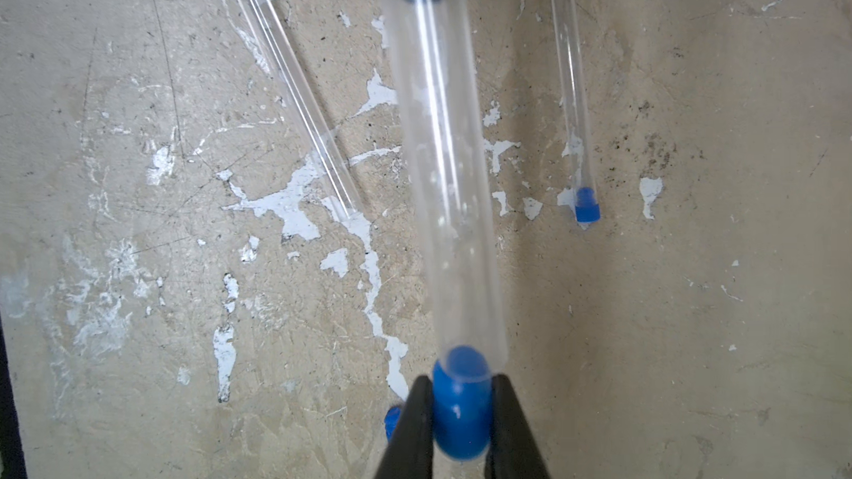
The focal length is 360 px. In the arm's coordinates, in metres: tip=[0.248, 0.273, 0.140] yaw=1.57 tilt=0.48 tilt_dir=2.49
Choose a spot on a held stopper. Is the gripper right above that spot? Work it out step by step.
Held stopper: pixel (460, 422)
Where the gripper would land: (459, 397)
Error right in the image ≈ -0.005 m
Error up in the image ≈ 0.005 m (measured in the arm's xy plane; from this camera angle, the point appears below the landing spot)
Image right, in the arm's axes = (cos(yaw), sin(yaw)) = (cos(1.57), sin(1.57)) = (0.001, 1.000)
Image up, in the arm's axes = (-sin(yaw), cos(yaw)) = (-1.000, 0.001)
Move = error right × image right + error up × image up = -0.005 × (0.001, 1.000) + 0.005 × (-1.000, 0.001) = (-0.005, -0.005) m
New position = tip + move = (0.248, 0.273) + (-0.005, -0.005) = (0.243, 0.268) m
Distance to move = √((-0.005)² + (-0.005)²) = 0.007 m
Lined up (within 0.02 m)? 0.007 < 0.02, so yes
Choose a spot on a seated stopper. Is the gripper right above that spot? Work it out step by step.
Seated stopper: pixel (587, 206)
Where the gripper would land: (459, 397)
Error right in the image ≈ 0.126 m
Error up in the image ≈ 0.032 m
Image right, in the arm's axes = (cos(yaw), sin(yaw)) = (cos(1.57), sin(1.57)) = (0.001, 1.000)
Image up, in the arm's axes = (-sin(yaw), cos(yaw)) = (-1.000, 0.001)
Move = error right × image right + error up × image up = 0.126 × (0.001, 1.000) + 0.032 × (-1.000, 0.001) = (-0.032, 0.126) m
New position = tip + move = (0.248, 0.273) + (-0.032, 0.126) = (0.216, 0.399) m
Distance to move = √((-0.032)² + 0.126²) = 0.130 m
Lined up (within 0.02 m)? 0.130 ≥ 0.02, so no
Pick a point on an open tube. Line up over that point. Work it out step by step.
Open tube: pixel (281, 60)
Where the gripper would land: (459, 397)
Error right in the image ≈ -0.059 m
Error up in the image ≈ 0.108 m
Image right, in the arm's axes = (cos(yaw), sin(yaw)) = (cos(1.57), sin(1.57)) = (0.001, 1.000)
Image up, in the arm's axes = (-sin(yaw), cos(yaw)) = (-1.000, 0.001)
Move = error right × image right + error up × image up = -0.059 × (0.001, 1.000) + 0.108 × (-1.000, 0.001) = (-0.108, -0.059) m
New position = tip + move = (0.248, 0.273) + (-0.108, -0.059) = (0.140, 0.214) m
Distance to move = √((-0.108)² + (-0.059)²) = 0.123 m
Lined up before the move (within 0.02 m)? 0.123 ≥ 0.02, so no
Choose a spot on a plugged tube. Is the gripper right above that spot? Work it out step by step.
Plugged tube: pixel (569, 71)
Where the gripper would land: (459, 397)
Error right in the image ≈ 0.116 m
Error up in the image ≈ 0.115 m
Image right, in the arm's axes = (cos(yaw), sin(yaw)) = (cos(1.57), sin(1.57)) = (0.001, 1.000)
Image up, in the arm's axes = (-sin(yaw), cos(yaw)) = (-1.000, 0.001)
Move = error right × image right + error up × image up = 0.116 × (0.001, 1.000) + 0.115 × (-1.000, 0.001) = (-0.115, 0.116) m
New position = tip + move = (0.248, 0.273) + (-0.115, 0.116) = (0.133, 0.389) m
Distance to move = √((-0.115)² + 0.116²) = 0.163 m
Lined up (within 0.02 m)? 0.163 ≥ 0.02, so no
